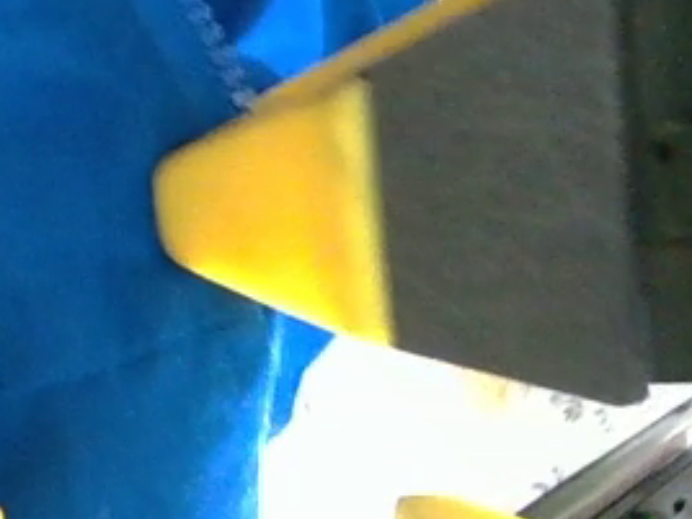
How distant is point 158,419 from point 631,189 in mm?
78

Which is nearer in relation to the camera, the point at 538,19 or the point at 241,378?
the point at 538,19

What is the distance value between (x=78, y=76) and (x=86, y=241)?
2.6cm

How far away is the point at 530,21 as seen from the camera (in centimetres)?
12.5

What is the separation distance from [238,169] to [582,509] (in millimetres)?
354

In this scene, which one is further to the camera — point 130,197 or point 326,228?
point 130,197

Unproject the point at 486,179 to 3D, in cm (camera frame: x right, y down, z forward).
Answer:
(1.7, -1.0, 12.8)

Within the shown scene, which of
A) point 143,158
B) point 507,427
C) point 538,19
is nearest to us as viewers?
point 538,19

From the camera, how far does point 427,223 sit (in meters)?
0.129

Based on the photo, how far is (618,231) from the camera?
0.130 metres

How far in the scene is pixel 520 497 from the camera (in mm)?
418

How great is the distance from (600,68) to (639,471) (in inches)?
15.89

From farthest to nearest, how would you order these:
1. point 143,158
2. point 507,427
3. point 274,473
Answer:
point 507,427, point 274,473, point 143,158

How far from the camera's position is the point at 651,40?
13.1 cm

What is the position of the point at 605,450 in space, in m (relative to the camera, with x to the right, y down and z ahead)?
(0.113, 0.084, 0.477)

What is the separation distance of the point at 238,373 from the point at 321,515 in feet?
0.573

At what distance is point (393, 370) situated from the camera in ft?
1.164

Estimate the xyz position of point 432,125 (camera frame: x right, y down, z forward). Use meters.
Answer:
(0.010, -0.017, 0.127)

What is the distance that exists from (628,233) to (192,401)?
0.070m

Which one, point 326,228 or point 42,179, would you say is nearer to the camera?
point 326,228

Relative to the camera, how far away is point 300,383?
0.311m

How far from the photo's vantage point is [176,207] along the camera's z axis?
0.480ft

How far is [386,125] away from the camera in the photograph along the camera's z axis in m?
0.127
